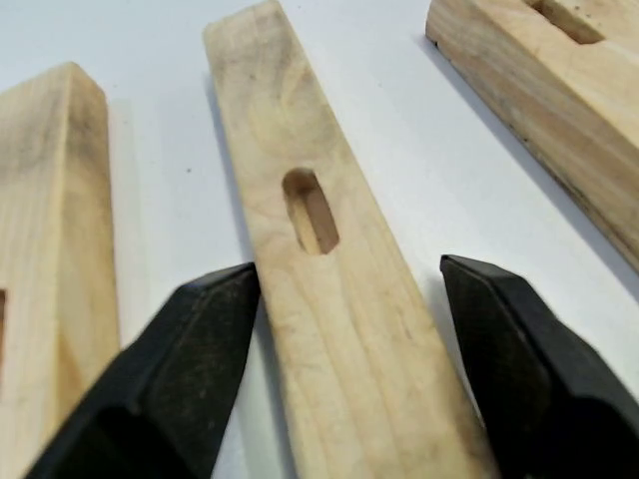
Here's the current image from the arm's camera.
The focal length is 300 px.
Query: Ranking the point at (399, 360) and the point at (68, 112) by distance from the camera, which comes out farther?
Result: The point at (68, 112)
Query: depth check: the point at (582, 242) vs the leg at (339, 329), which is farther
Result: The point at (582, 242)
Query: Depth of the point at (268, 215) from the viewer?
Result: 9.3 centimetres
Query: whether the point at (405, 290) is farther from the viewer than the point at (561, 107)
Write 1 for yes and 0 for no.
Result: 0
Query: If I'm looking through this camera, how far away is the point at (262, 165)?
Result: 10.7 centimetres
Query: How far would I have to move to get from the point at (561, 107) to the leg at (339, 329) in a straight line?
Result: 10.8 centimetres
